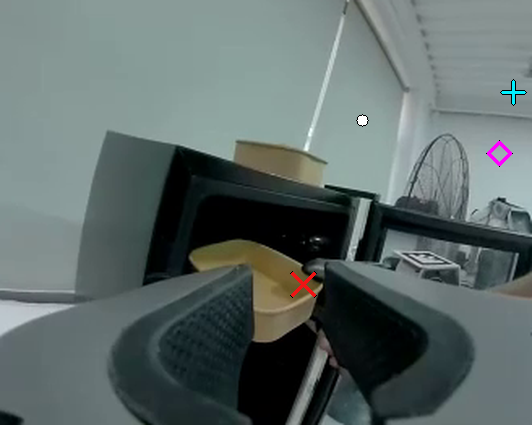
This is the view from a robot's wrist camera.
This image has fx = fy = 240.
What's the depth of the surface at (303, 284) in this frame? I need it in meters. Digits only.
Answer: 0.31
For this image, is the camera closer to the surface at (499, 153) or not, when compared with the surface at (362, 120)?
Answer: no
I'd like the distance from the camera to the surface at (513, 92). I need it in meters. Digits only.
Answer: 2.10
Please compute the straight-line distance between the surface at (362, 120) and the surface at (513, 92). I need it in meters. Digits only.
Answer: 2.65
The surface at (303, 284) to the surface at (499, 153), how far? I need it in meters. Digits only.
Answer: 4.28
